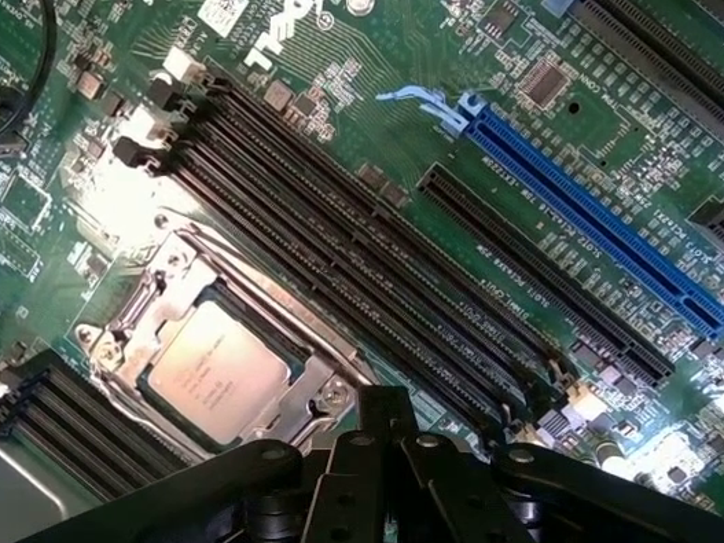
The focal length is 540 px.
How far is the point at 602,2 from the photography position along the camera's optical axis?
13.5cm

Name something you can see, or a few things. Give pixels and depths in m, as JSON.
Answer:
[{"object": "green motherboard", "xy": [351, 107], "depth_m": 0.160}, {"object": "cpu", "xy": [215, 371], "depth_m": 0.181}]

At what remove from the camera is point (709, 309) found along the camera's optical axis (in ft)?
0.490

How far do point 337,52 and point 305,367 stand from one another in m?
0.098

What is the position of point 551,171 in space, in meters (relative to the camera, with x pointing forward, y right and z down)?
(0.146, 0.050, -0.027)

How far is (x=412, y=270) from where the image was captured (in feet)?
0.548

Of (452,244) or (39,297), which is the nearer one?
(452,244)

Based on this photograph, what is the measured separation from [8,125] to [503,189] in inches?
5.95

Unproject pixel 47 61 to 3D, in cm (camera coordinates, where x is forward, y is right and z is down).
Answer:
(15.8, -9.6, -6.4)

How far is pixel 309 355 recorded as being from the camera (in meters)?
0.177

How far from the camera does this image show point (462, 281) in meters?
0.163

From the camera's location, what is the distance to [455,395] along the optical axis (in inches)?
6.82

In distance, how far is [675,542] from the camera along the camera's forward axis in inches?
3.20

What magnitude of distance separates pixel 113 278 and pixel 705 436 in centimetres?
20.0

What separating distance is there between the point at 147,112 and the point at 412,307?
0.098m

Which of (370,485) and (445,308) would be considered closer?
(370,485)

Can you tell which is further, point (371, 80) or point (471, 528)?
point (371, 80)

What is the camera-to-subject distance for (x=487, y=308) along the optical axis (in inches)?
6.50
